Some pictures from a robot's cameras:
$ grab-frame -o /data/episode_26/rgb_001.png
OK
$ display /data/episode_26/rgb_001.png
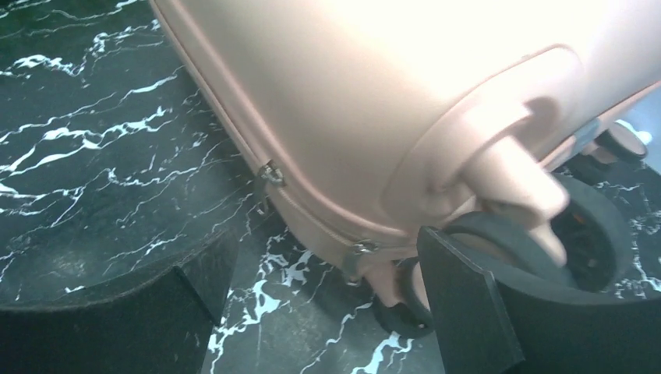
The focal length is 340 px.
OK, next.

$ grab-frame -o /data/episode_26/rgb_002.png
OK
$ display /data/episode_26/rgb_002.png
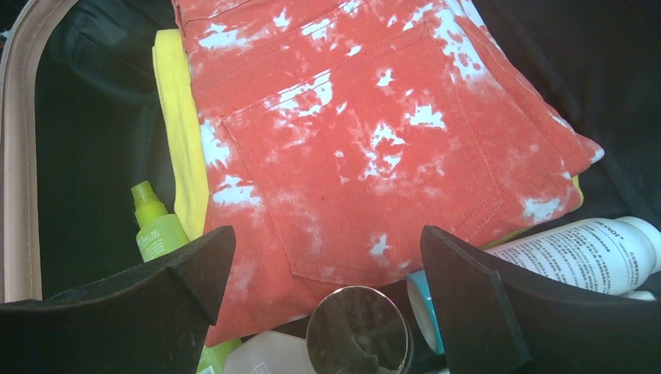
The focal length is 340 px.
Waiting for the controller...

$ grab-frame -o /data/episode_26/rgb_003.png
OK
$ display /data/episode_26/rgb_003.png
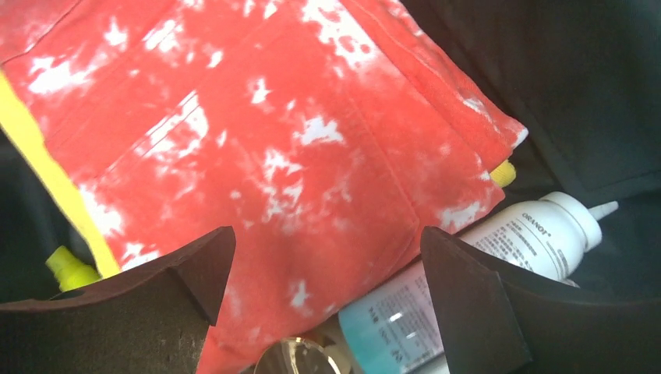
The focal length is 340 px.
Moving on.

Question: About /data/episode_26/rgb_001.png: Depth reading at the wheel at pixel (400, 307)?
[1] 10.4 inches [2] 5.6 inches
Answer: 1

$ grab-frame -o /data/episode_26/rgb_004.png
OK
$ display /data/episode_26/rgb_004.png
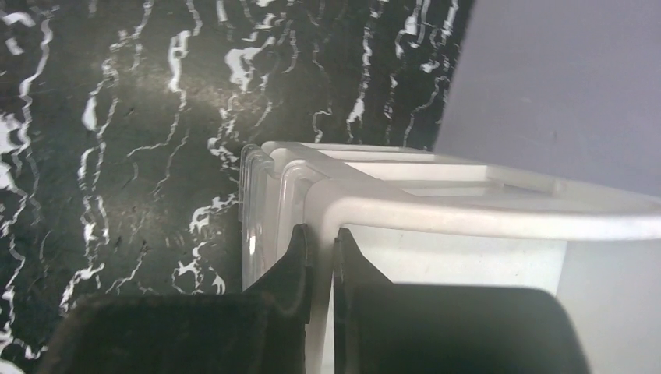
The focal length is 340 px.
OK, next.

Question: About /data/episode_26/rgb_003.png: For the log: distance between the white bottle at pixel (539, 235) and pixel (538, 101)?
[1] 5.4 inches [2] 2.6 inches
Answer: 2

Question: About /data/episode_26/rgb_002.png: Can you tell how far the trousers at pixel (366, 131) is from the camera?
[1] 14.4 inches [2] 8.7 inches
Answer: 2

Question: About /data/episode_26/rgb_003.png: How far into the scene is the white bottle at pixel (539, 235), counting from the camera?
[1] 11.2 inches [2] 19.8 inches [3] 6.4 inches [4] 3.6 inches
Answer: 3

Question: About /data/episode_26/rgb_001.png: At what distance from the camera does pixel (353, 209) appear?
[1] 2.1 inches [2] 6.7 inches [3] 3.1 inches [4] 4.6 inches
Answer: 2

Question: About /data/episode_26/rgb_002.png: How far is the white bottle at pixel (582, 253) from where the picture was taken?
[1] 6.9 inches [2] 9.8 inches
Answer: 1

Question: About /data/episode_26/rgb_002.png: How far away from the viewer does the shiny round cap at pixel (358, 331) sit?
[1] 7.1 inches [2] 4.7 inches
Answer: 1

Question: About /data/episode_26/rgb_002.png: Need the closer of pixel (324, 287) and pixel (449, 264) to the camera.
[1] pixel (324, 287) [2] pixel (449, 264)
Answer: 2

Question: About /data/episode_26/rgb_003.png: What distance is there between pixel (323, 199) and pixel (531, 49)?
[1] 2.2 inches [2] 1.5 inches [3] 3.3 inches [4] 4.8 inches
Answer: 4

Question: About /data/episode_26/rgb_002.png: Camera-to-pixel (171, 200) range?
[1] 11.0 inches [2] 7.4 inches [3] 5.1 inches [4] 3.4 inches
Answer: 1

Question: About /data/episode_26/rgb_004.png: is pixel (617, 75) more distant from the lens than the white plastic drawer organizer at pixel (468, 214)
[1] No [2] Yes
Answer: 2

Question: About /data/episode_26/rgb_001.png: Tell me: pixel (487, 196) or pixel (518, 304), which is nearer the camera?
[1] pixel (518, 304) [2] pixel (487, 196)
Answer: 1

